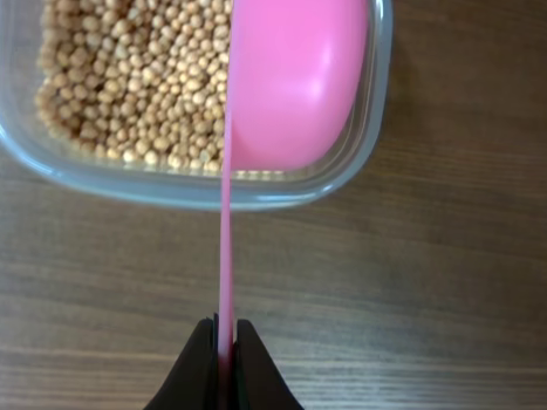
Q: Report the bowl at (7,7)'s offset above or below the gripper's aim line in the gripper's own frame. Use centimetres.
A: 7.8 centimetres up.
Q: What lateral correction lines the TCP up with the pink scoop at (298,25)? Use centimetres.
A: 1.7 centimetres to the right.
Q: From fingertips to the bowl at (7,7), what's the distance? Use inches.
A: 5.6 inches.
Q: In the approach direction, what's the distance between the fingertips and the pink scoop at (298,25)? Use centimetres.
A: 2.7 centimetres.
